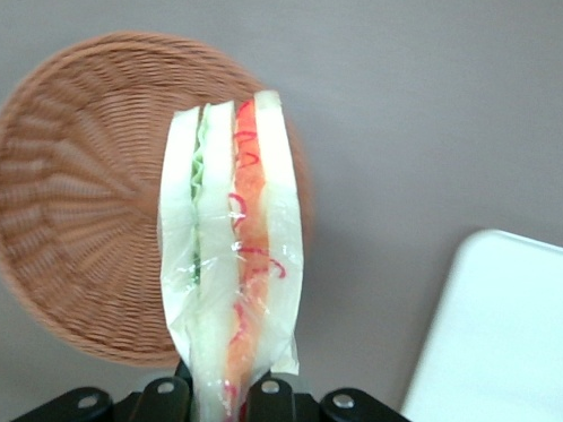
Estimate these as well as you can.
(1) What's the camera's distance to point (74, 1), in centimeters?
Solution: 40.4cm
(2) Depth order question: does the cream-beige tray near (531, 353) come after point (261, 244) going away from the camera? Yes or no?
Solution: Yes
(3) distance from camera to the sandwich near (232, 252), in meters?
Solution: 0.142m
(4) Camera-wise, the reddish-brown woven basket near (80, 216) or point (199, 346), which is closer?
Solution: Point (199, 346)
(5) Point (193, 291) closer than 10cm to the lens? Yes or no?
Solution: No
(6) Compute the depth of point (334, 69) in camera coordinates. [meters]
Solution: 0.411m
